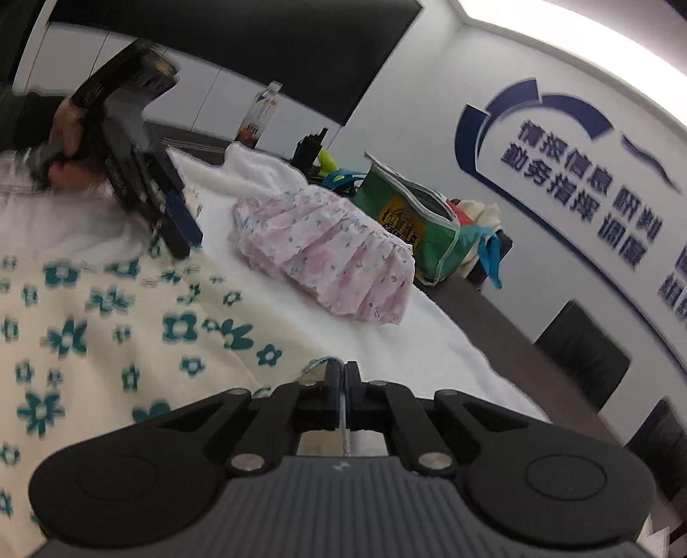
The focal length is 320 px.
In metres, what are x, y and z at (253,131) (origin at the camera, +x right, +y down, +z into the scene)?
(-0.237, -0.418, 0.728)

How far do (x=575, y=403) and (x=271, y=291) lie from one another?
734 mm

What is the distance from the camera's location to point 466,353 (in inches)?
17.14

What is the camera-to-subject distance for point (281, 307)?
0.306 m

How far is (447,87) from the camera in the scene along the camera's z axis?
243.5 centimetres

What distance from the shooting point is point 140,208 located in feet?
0.715

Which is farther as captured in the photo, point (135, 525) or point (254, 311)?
point (254, 311)

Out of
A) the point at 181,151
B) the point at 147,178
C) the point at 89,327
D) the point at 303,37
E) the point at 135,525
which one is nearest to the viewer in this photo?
the point at 135,525

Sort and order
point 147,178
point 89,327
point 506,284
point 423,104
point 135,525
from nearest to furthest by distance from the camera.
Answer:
point 135,525 → point 89,327 → point 147,178 → point 506,284 → point 423,104

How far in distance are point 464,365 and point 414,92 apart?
3044mm

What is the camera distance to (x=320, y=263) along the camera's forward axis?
12.91 inches

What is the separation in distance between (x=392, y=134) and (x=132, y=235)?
2.991 metres

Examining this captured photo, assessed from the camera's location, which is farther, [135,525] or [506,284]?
[506,284]

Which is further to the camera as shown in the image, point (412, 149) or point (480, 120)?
point (412, 149)

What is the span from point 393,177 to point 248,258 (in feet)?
1.403

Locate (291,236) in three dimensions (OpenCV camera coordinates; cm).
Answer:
(-5.5, -5.9, 32.5)

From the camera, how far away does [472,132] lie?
7.695 ft

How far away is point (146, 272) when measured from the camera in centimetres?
22.4

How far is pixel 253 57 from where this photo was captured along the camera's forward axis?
1.649 metres

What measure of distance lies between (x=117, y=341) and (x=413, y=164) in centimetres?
290.7

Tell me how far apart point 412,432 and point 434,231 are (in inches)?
22.50

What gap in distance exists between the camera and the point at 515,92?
205.7 centimetres

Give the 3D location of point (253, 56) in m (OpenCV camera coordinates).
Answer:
(-0.608, -1.585, 1.646)
